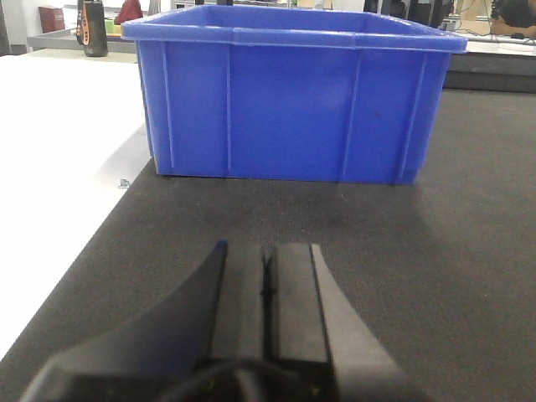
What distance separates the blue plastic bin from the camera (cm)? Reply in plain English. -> The range from the camera to the blue plastic bin is 44.5 centimeters.
